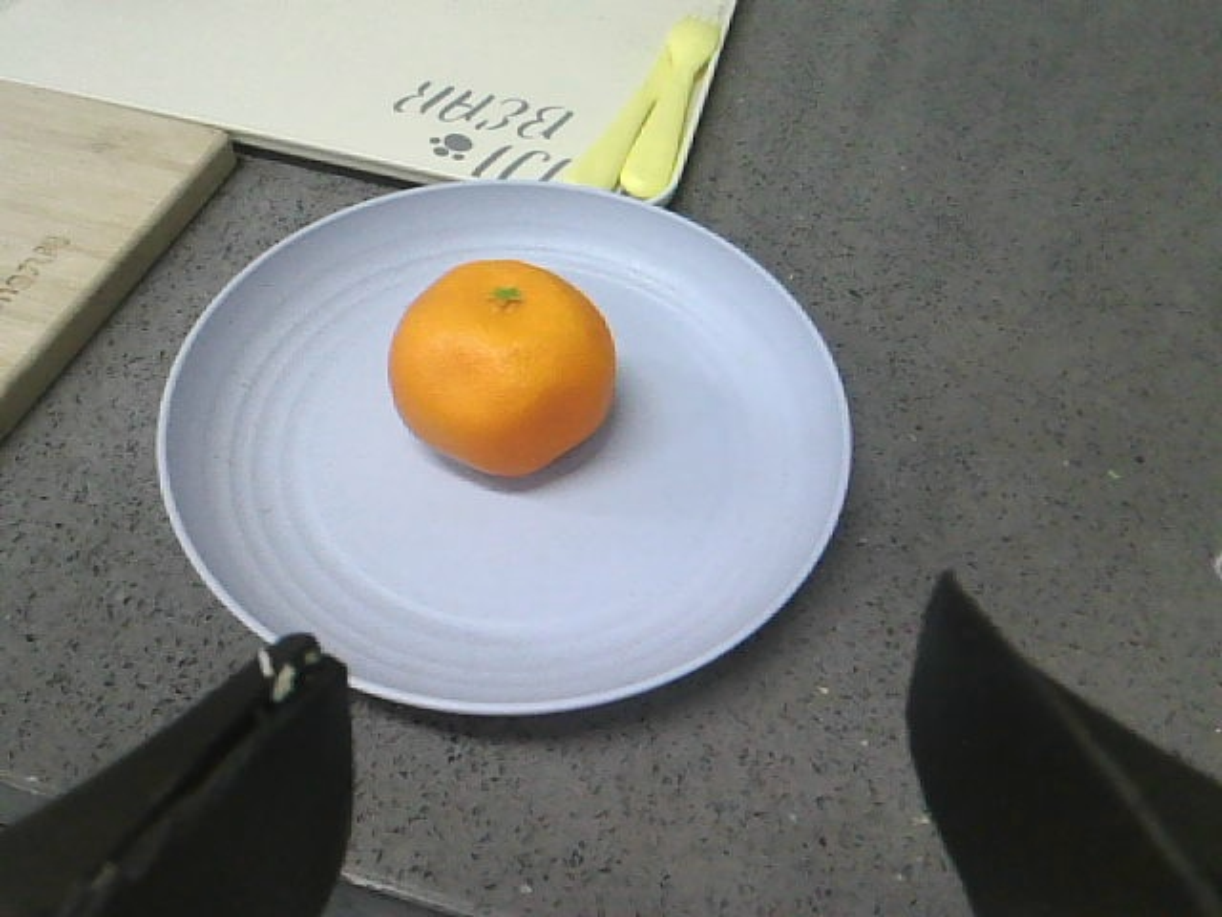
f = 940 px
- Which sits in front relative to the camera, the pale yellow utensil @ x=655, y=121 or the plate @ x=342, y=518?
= plate
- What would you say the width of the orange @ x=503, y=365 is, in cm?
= 7.5
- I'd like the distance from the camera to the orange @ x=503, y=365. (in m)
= 0.289
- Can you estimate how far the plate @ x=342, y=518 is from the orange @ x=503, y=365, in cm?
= 7.8
